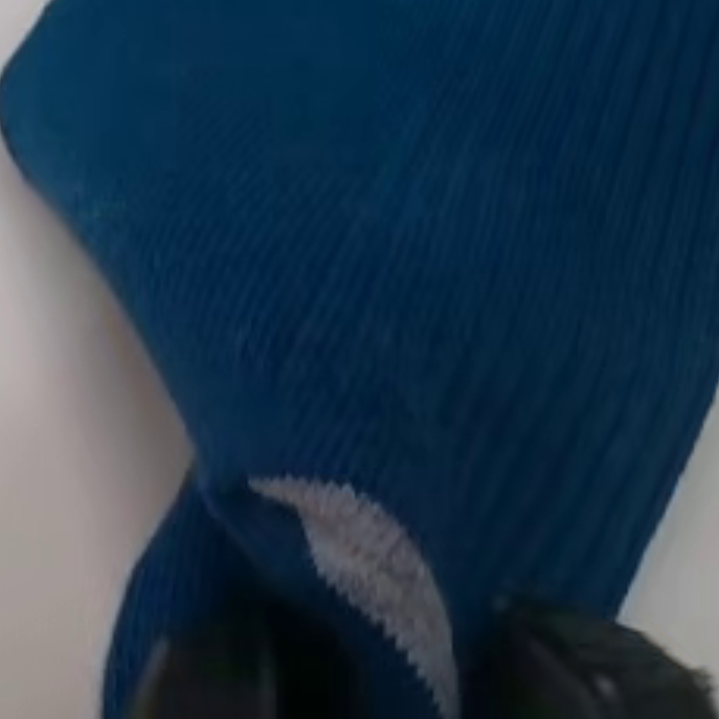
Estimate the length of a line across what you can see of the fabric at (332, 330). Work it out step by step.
Physical size ≈ 5.5 cm
Opposite edges: (91, 254), (690, 443)
Apparent size = √((690 − 91)² + (443 − 254)²) = 628 px
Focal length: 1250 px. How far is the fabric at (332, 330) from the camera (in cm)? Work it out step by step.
Distance = focal length × physical size ÷ apparent size = 1250 × 5.5 ÷ 628 = 10.9 cm
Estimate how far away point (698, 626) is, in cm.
10.3
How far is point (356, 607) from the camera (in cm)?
8.1
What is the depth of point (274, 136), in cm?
11.3
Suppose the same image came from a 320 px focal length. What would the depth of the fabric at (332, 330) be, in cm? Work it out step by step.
Distance = focal length × physical size ÷ apparent size = 320 × 5.5 ÷ 628 = 2.8 cm
